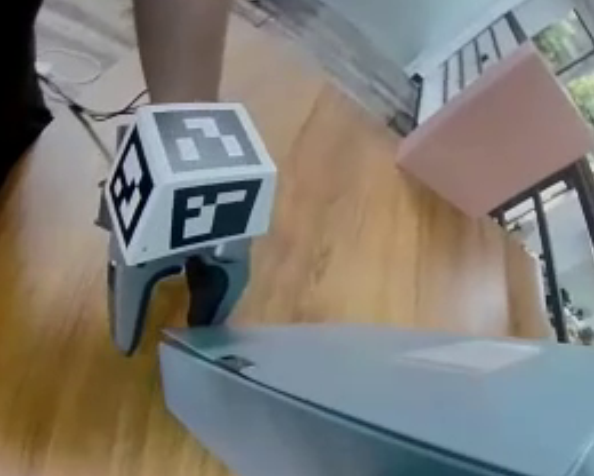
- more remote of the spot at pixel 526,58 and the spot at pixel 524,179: the spot at pixel 524,179
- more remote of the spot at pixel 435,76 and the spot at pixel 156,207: the spot at pixel 435,76
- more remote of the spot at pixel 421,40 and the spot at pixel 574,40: the spot at pixel 574,40
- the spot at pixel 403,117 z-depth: 2.57 metres
